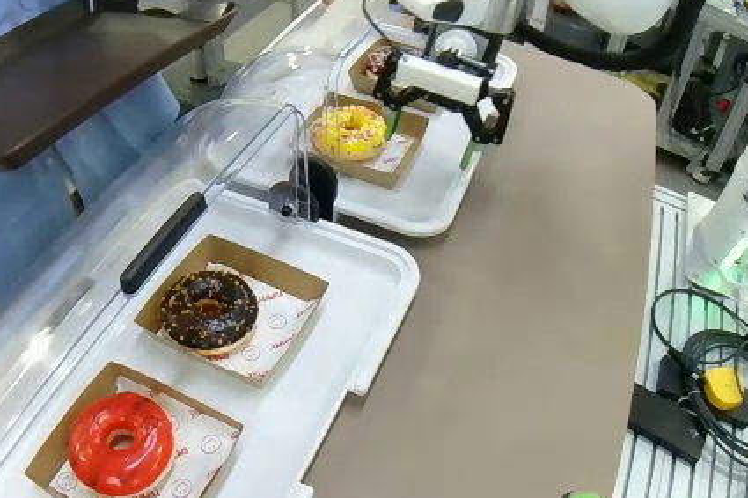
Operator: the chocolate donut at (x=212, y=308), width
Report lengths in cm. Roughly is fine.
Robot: 9 centimetres.
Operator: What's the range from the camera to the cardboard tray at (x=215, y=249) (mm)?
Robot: 638 millimetres.
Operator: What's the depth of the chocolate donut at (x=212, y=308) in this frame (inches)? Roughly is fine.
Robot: 23 inches.
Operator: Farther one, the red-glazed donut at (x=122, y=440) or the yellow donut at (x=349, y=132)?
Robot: The yellow donut.
